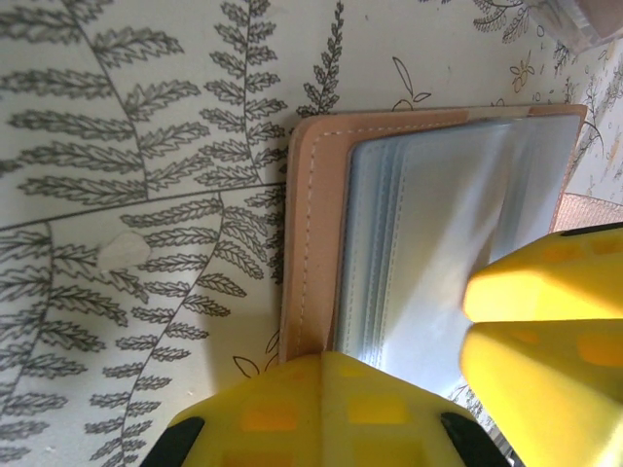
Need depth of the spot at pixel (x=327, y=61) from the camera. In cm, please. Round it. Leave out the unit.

7

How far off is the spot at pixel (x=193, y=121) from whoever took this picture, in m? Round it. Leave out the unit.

0.06

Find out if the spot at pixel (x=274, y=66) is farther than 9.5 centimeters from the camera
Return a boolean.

false

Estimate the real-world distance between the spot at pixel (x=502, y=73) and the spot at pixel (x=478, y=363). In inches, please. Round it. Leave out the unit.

3

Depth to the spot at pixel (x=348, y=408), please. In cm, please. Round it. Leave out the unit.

7

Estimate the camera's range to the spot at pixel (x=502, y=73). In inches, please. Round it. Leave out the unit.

5

